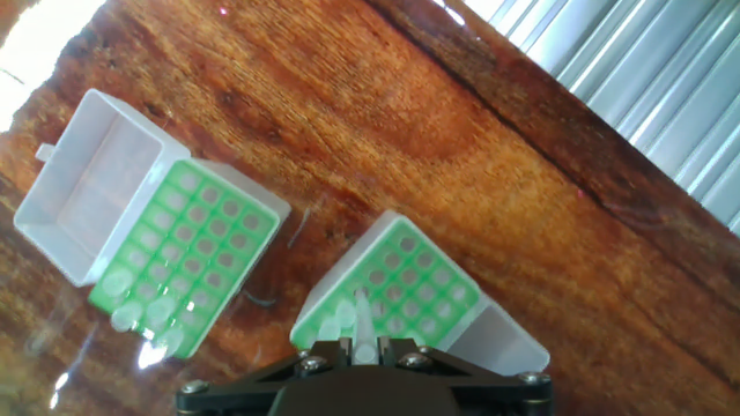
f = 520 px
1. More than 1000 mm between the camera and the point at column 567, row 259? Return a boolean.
False
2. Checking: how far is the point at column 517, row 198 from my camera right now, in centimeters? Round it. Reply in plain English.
The z-distance from the camera to the point at column 517, row 198 is 52 cm.
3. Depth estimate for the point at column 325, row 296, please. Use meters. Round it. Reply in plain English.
The camera sees the point at column 325, row 296 at a depth of 0.37 m.
